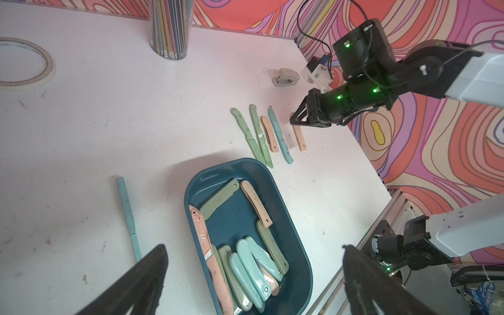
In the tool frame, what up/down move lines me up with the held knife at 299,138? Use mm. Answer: 96 mm down.
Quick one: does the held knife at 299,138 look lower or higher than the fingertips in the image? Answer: Higher.
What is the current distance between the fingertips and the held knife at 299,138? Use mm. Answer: 429 mm.
